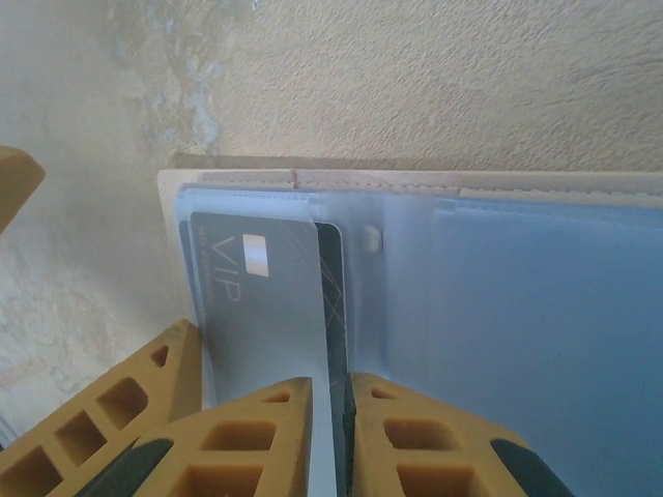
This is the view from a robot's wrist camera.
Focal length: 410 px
Does the spot at pixel column 99, row 179 lie farther from the camera than the grey VIP card at column 254, row 312? Return JSON.
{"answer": true}

What's the difference between how far the spot at pixel column 177, row 79 is and how far the spot at pixel column 354, row 334 is from the camera? Use inches. Return JSON.
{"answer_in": 1.1}

Is the spot at pixel column 93, row 199 farther from the camera than the spot at pixel column 582, row 435, or is it the other way around? Return JSON.
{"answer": "spot at pixel column 93, row 199"}

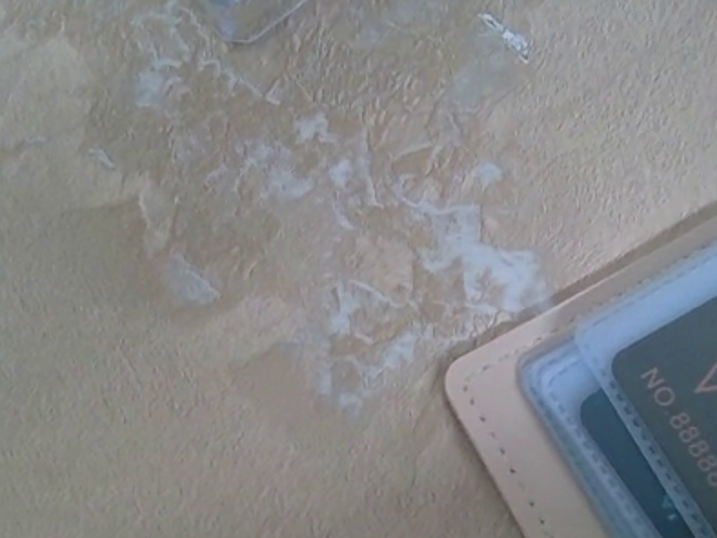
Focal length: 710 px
Does the spot at pixel column 526, row 171 lie farther from the camera than the spot at pixel column 712, row 360? Return JSON.
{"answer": true}

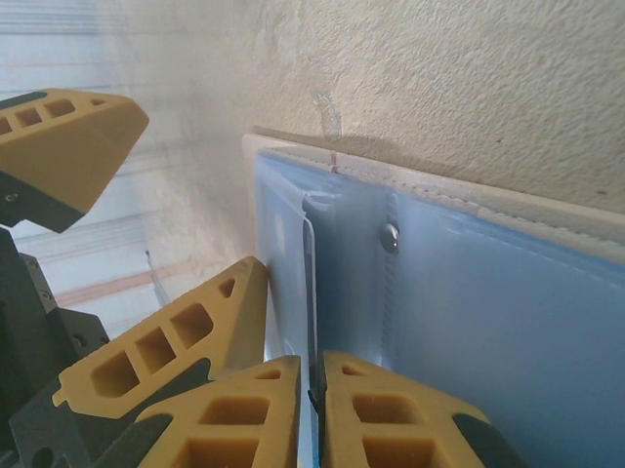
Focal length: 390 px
Does the card holder at column 469, row 312 lie farther from the camera than the spot at pixel column 300, row 29? Return JSON.
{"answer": false}

